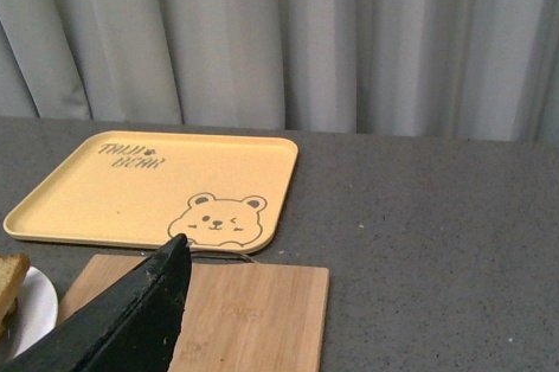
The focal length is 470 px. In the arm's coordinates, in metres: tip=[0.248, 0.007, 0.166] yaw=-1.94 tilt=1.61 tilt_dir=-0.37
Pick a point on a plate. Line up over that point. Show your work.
Plate: pixel (33, 319)
Spot straight below the gripper: below the picture
Gap right in the picture: about -0.273 m
Gap up in the picture: about 0.200 m
Picture right, in the arm's axes = (cos(yaw), sin(yaw)) = (cos(-1.94), sin(-1.94)) = (-0.361, -0.933)
Picture up, in the arm's axes = (-sin(yaw), cos(yaw)) = (0.933, -0.361)
Move = gap right * picture right + gap up * picture up = -0.273 * (-0.361, -0.933) + 0.200 * (0.933, -0.361) = (0.285, 0.183) m
Target = tip + move = (0.248, 0.007) + (0.285, 0.183) = (0.533, 0.190) m
Length of the move = sqrt(0.285^2 + 0.183^2) = 0.339 m
Lined up before the move (within 0.02 m)? 0.339 >= 0.02, so no
